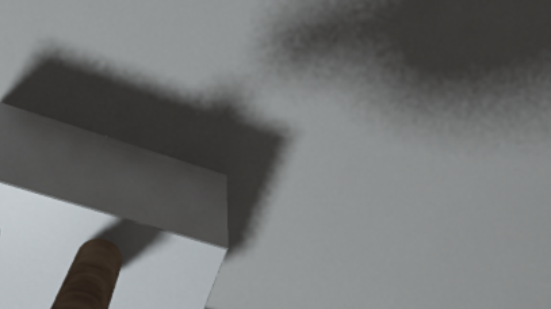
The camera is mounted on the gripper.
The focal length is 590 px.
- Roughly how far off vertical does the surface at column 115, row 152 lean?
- 0°
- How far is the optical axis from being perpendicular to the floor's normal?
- 71°
